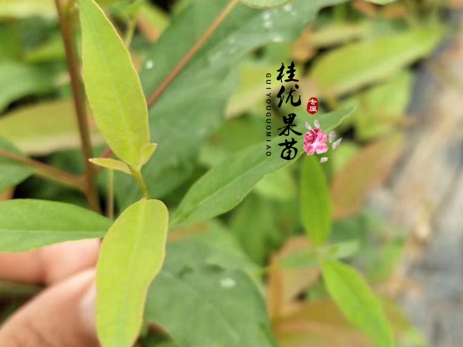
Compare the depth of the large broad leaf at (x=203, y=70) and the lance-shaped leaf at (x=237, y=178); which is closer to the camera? the lance-shaped leaf
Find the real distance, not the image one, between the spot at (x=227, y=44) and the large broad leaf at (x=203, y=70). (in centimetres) around 1.4 centimetres
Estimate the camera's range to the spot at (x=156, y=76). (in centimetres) around 32.4 centimetres
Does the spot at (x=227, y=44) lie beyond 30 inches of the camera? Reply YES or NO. NO
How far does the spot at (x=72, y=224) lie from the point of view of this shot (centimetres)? around 24.4 centimetres
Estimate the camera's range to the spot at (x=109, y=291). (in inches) around 8.5 inches
